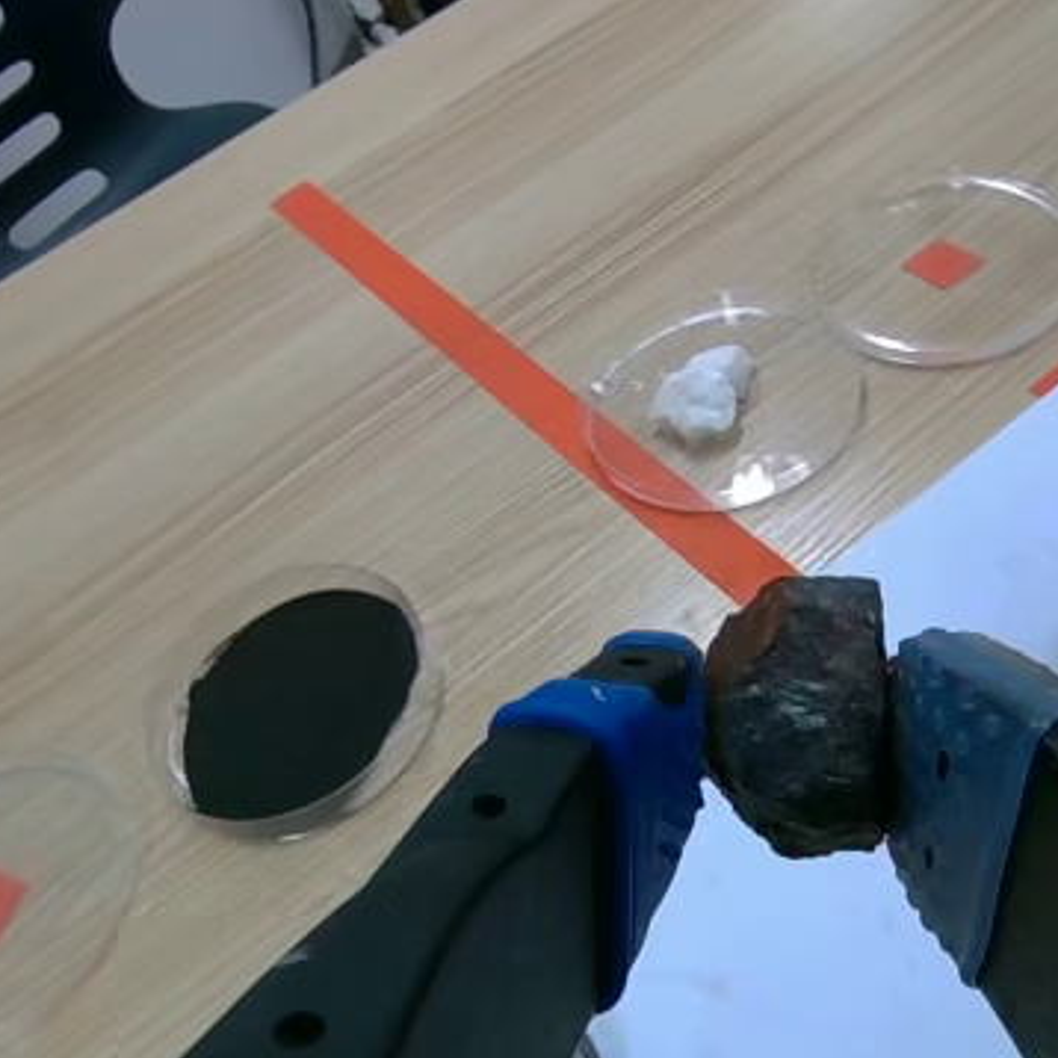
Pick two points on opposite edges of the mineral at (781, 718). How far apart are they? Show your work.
Physical size ≈ 2.2 cm
Endpoints: (707, 718), (888, 718)
Size in the image = 888 - 707 = 181 px
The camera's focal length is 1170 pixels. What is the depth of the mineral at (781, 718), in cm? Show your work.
Distance = focal length * physical size / size in the image = 1170 * 2.2 / 181 = 14.2 cm
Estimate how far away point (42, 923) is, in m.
0.32
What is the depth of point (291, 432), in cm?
41.0
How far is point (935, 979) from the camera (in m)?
0.26
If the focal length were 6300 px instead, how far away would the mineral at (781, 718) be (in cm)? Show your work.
Distance = focal length * physical size / size in the image = 6300 * 2.2 / 181 = 76.6 cm
